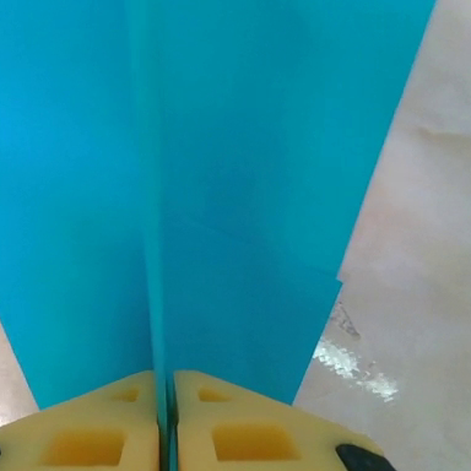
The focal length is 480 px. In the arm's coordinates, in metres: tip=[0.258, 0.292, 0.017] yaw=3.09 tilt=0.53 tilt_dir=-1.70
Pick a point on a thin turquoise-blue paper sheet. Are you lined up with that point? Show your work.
Thin turquoise-blue paper sheet: at (161, 126)
Spot straight below the gripper: (169, 379)
Error right in the picture ≈ -0.002 m
Error up in the picture ≈ 0.054 m
Picture right, in the arm's axes = (cos(yaw), sin(yaw)) = (cos(3.09), sin(3.09)) = (-0.999, 0.052)
Picture up, in the arm's axes = (-sin(yaw), cos(yaw)) = (-0.052, -0.999)
Move = error right * picture right + error up * picture up = -0.002 * (-0.999, 0.052) + 0.054 * (-0.052, -0.999) = (-0.001, -0.054) m
Goal = tip + move = (0.258, 0.292) + (-0.001, -0.054) = (0.257, 0.238) m
Distance to move = sqrt((-0.001)^2 + (-0.054)^2) = 0.054 m
Lined up (within 0.02 m)? 0.054 >= 0.02, so no
